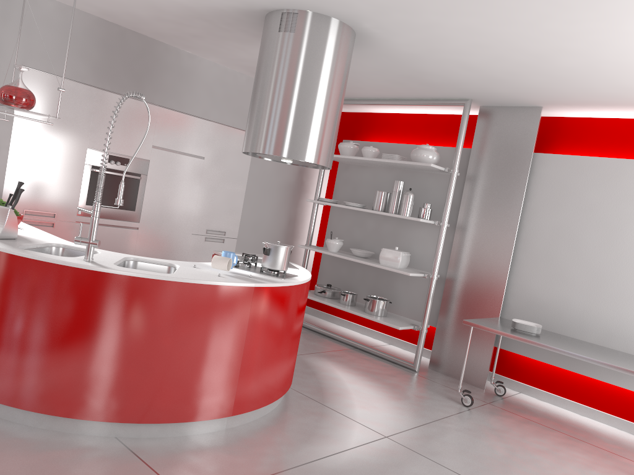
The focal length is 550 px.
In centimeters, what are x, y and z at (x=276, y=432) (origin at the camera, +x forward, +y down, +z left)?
(328, 117, 24)

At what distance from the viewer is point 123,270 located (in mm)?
2767

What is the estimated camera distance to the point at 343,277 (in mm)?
6300

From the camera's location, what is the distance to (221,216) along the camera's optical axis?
5.86m

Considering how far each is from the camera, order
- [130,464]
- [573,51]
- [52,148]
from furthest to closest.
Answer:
[52,148] > [573,51] > [130,464]

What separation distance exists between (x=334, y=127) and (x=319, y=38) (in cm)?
59

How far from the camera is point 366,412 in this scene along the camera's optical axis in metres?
3.89

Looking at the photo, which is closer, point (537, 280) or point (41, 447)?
point (41, 447)

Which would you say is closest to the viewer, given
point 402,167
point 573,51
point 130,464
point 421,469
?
point 130,464

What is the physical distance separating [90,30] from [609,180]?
4462mm

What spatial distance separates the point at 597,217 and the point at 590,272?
46 centimetres

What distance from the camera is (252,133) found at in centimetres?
369

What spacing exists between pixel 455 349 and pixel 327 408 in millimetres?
1880

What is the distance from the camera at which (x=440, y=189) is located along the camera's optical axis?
5555 millimetres

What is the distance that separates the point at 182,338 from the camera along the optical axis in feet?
9.51

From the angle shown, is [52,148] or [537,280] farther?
[537,280]

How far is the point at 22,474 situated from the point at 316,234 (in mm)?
4898

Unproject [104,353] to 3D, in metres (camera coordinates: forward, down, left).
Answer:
(2.77, 0.59, 1.07)

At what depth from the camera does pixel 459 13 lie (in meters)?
3.13

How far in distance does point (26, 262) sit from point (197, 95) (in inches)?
121

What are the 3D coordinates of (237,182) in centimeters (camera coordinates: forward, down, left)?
(594, -59, 86)

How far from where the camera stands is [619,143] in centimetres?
476

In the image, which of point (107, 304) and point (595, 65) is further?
point (595, 65)
